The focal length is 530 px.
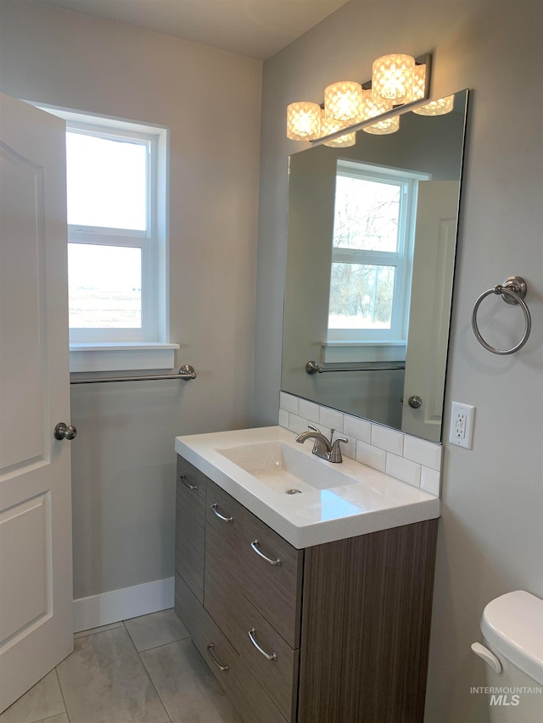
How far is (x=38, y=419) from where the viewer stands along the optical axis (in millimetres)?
1914

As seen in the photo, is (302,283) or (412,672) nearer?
(412,672)

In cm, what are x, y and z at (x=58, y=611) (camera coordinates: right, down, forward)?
(-84, 99, 207)

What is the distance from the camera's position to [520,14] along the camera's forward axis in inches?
50.5

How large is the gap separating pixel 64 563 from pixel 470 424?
163cm

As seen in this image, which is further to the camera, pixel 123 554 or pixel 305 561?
pixel 123 554

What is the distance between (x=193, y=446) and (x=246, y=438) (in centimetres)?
24

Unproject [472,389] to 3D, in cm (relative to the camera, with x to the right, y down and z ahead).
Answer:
(56, 8, 146)

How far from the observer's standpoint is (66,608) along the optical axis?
6.93ft

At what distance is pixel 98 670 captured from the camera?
2.07m

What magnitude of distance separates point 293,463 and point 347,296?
678mm

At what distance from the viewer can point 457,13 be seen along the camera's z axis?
1.45 m

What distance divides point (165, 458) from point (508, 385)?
5.19ft

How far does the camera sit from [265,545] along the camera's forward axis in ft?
4.94

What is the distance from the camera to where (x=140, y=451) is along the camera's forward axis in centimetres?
236

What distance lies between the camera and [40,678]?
6.57 feet

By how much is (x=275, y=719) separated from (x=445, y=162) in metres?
1.65

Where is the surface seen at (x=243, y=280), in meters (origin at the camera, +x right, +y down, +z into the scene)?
(-0.14, -0.39, 2.51)

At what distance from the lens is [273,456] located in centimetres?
212

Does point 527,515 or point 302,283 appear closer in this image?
point 527,515

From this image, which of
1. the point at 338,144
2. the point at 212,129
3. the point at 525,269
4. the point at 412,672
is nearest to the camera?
the point at 525,269

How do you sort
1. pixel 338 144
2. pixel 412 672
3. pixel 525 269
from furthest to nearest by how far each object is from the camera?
1. pixel 338 144
2. pixel 412 672
3. pixel 525 269

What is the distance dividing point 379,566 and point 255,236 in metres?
1.61
